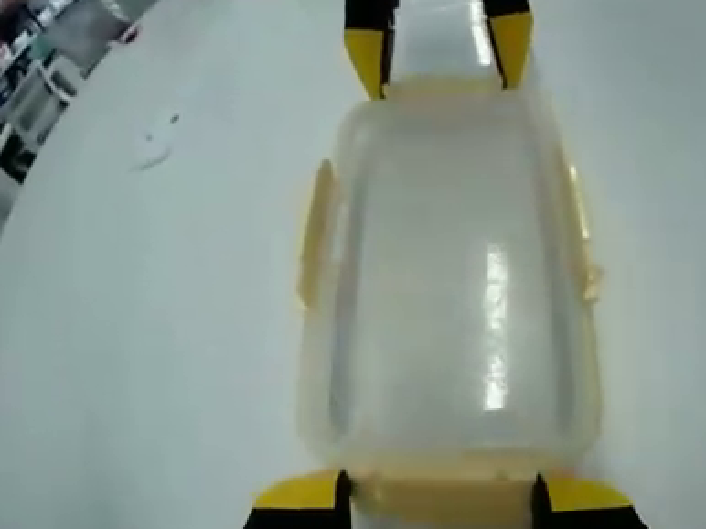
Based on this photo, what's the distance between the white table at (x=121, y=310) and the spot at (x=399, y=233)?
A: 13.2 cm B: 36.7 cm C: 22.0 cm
C
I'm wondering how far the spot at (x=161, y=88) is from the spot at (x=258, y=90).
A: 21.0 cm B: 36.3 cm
A
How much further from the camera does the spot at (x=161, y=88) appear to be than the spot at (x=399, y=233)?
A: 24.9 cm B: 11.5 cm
A
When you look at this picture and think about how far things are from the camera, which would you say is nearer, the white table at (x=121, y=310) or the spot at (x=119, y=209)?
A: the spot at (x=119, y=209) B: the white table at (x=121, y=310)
B
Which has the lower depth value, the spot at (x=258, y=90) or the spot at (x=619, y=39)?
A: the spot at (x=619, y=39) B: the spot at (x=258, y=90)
A
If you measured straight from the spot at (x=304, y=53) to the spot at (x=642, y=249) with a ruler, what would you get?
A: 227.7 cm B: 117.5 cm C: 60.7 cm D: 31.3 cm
D
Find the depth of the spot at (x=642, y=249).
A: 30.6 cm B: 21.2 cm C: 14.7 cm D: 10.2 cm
C
